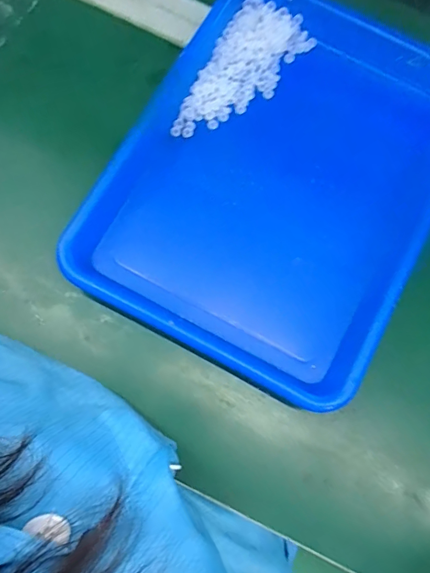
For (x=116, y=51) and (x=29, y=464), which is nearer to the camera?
(x=29, y=464)

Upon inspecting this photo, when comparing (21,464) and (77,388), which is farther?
(77,388)

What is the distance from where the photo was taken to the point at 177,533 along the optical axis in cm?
17.9

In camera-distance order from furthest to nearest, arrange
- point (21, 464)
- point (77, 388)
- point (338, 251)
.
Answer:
point (338, 251) → point (77, 388) → point (21, 464)

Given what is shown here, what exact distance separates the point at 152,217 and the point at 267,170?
4.38 inches

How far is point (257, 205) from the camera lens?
0.369 m

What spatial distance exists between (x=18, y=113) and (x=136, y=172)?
0.465 feet

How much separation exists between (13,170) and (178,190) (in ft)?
0.521

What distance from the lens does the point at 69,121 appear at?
0.396 metres

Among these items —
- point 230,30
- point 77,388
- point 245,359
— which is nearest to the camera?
point 77,388

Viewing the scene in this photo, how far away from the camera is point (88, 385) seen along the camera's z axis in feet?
0.896

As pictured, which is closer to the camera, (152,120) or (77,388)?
(77,388)

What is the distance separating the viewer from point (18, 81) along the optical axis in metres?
0.389

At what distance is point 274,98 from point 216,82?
5.4 centimetres

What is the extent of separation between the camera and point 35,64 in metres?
0.390

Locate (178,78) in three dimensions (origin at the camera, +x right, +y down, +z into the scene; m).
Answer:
(-0.032, -0.176, 0.363)

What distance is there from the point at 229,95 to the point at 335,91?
10.0 centimetres

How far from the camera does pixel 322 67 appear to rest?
39.9 cm

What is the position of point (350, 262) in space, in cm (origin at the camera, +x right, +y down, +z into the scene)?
(11.4, -1.9, 34.6)

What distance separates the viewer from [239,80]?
38.4cm

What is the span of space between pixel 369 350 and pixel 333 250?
0.094 metres

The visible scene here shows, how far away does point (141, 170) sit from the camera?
343 mm

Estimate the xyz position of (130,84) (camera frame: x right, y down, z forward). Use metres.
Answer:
(-0.080, -0.188, 0.398)
